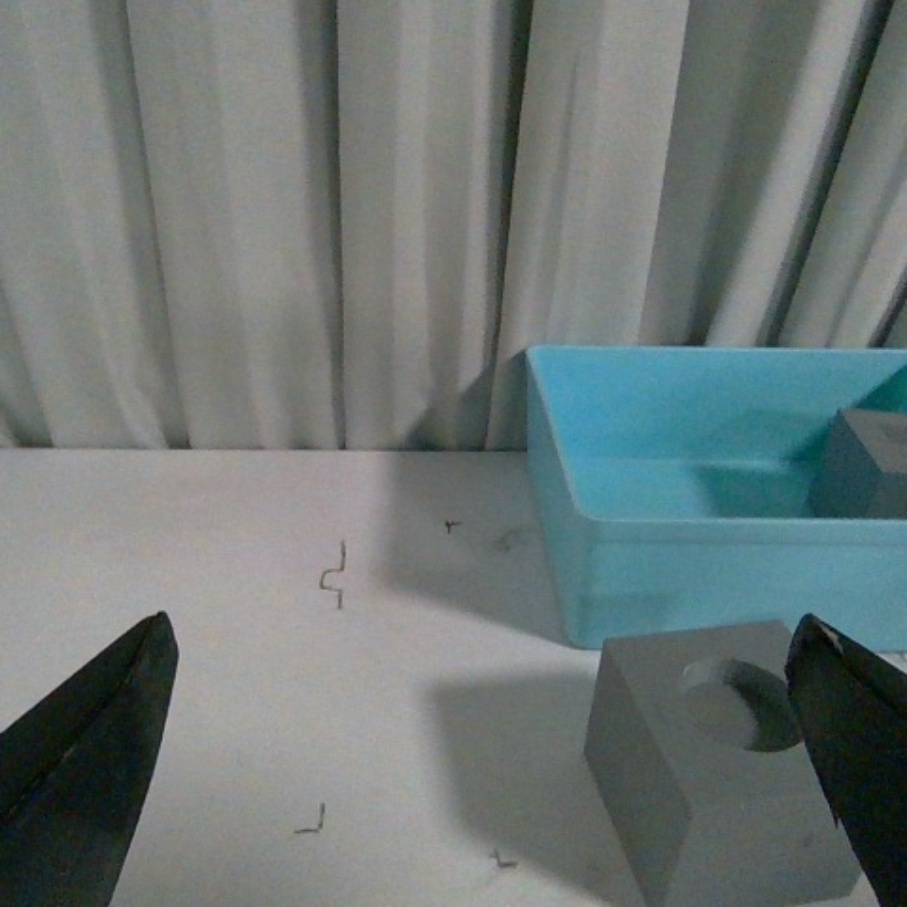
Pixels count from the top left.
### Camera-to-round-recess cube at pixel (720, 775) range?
11.3 inches, roughly.

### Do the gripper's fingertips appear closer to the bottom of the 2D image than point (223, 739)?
No.

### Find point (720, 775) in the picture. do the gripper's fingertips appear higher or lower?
The gripper's fingertips are higher in the picture.

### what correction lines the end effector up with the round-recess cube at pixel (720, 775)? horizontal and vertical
Move 4.5 inches right and 7.0 inches down.

